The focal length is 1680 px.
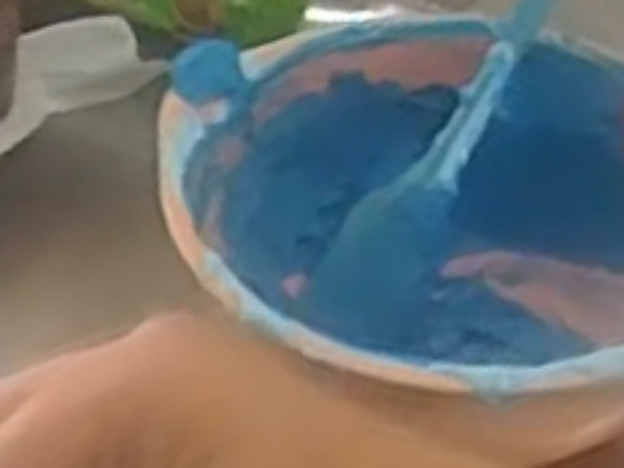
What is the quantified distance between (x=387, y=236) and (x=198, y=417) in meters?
0.307

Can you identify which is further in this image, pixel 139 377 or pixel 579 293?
pixel 579 293

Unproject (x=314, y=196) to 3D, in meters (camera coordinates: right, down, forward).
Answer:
(0.001, -0.014, 0.612)

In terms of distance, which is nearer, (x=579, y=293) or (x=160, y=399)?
(x=160, y=399)

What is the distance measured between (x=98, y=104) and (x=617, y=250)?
22.4 cm

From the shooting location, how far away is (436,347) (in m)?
0.581

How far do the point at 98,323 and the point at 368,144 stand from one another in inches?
7.61

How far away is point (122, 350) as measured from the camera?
29.5 cm

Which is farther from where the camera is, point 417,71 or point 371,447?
point 417,71

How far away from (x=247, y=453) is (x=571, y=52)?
0.349 m

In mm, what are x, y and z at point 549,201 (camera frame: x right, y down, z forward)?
(85, -12, 612)

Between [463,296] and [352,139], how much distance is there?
69 mm

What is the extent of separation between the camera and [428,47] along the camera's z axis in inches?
24.14

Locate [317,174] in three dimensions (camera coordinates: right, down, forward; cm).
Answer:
(0.2, -2.2, 61.3)

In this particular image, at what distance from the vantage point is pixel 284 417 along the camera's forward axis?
283 mm

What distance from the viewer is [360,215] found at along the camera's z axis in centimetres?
60.2

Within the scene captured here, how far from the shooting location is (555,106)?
1.988 feet

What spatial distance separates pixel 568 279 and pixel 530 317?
2.0cm

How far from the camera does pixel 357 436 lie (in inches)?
11.19

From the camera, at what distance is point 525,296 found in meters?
0.612

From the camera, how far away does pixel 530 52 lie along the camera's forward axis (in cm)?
60.8
